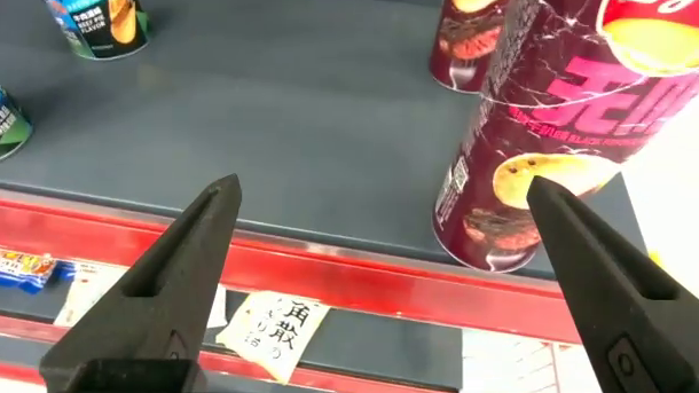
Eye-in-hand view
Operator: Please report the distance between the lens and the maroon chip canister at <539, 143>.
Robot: Close to 13.4 centimetres.
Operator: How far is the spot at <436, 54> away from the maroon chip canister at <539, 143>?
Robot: About 19.7 centimetres, straight-line.
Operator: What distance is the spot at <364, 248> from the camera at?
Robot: Somewhere near 21.7 centimetres.
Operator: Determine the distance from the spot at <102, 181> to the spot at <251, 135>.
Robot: Close to 9.6 centimetres.
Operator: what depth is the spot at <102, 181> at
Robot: It's roughly 23.4 centimetres from the lens.
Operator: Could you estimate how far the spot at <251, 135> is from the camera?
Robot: 26.4 centimetres from the camera.
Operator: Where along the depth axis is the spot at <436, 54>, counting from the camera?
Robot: 30.6 centimetres or so.
